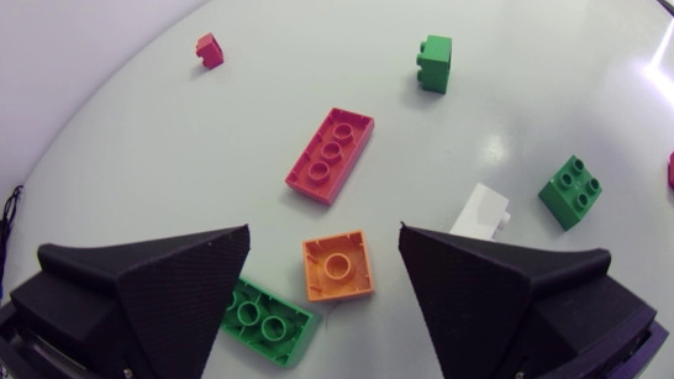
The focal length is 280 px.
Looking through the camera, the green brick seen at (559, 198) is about 11.5 cm away.
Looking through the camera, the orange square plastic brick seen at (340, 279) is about 12.4 cm away.
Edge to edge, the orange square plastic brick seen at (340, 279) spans 3.1 cm.
